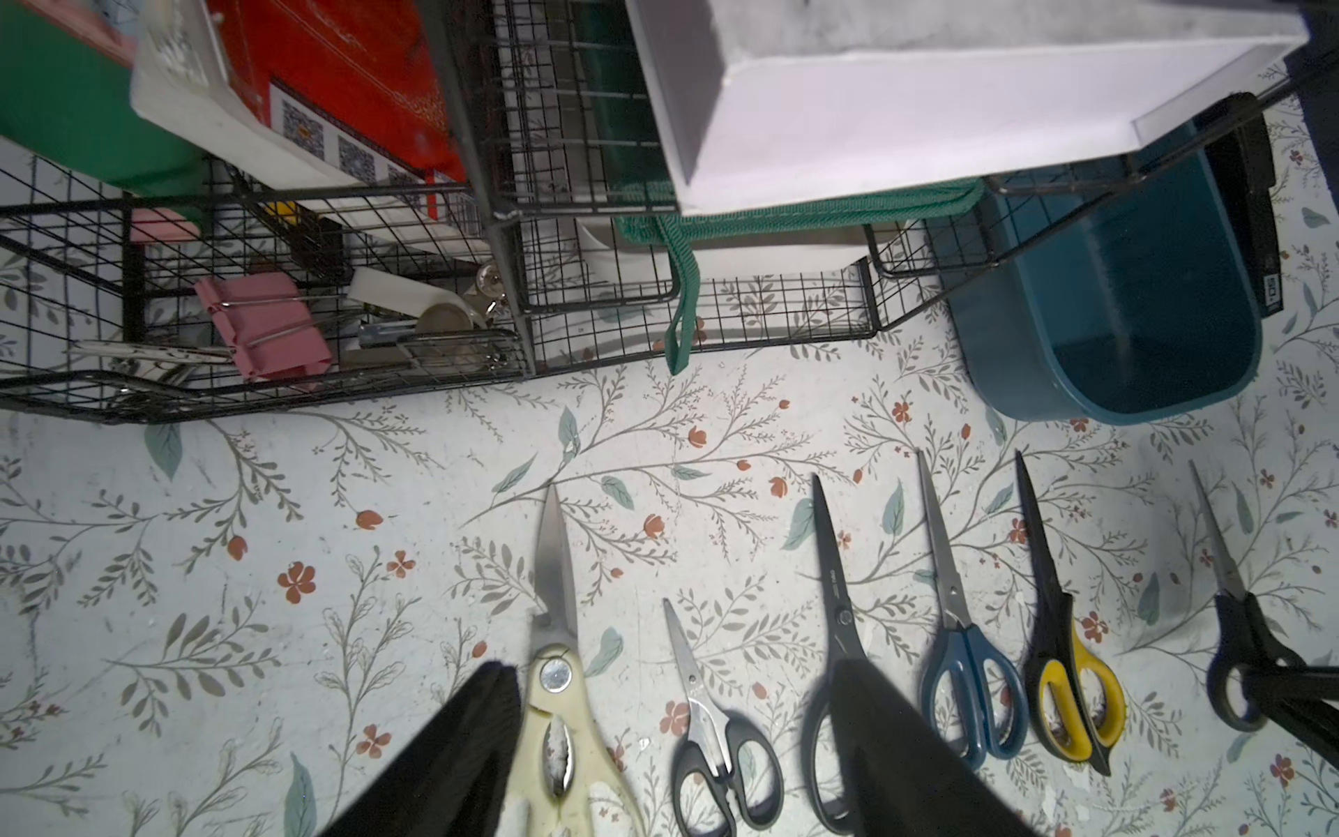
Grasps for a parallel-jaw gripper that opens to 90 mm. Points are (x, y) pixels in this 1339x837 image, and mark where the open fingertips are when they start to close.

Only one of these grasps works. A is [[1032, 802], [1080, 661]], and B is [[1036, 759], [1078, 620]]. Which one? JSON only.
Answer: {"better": "B", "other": "finger_hits_object"}

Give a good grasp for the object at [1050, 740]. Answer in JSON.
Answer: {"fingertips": [[1021, 649], [1131, 716]]}

